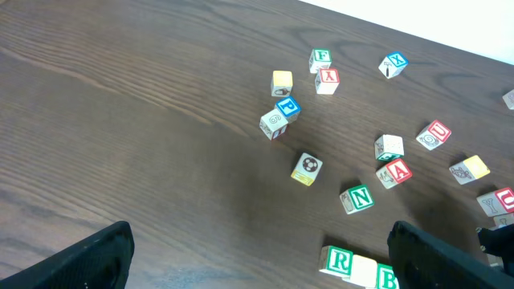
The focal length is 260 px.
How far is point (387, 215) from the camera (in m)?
0.367
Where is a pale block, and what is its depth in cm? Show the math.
Position in the image: (274, 121)
Edge pixels: (262, 131), (284, 117)
Size in the image = sqrt((284 - 262)^2 + (131 - 117)^2) = 26 px
Physical size ≈ 3.8 cm
Distance from the camera = focal length * physical size / size in the image = 260 * 3.8 / 26 = 38.0 cm
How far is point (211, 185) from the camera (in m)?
0.362
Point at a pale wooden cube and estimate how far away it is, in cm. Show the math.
Position in the image: (309, 164)
Edge pixels: (300, 181), (313, 157)
Size in the image = sqrt((313 - 300)^2 + (181 - 157)^2) = 27 px
Physical size ≈ 3.8 cm
Distance from the camera = focal length * physical size / size in the image = 260 * 3.8 / 27 = 36.6 cm
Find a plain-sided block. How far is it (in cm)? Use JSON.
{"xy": [388, 144], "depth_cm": 38.3}
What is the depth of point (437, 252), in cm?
7.0
